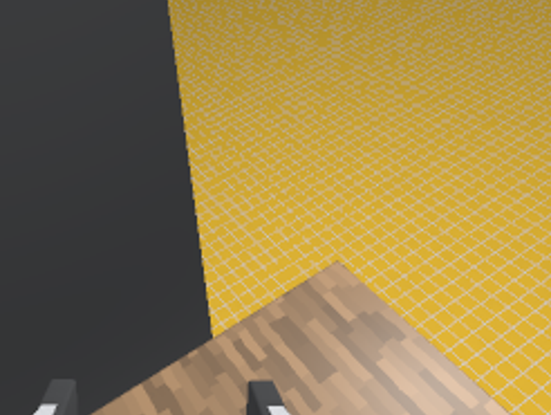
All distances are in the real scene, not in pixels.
**Checking: how far is point <531, 389> from point <428, 102>?**
1.33 m

**Which has the larger depth value, point <153, 268> or point <34, 268>?**
Point <153, 268>

**From the camera's point of view, is point <428, 102> or point <531, 389> farther away?**
Point <428, 102>

**Tell me how far it is between point <153, 268> and point <444, 86>.**
1.94 m

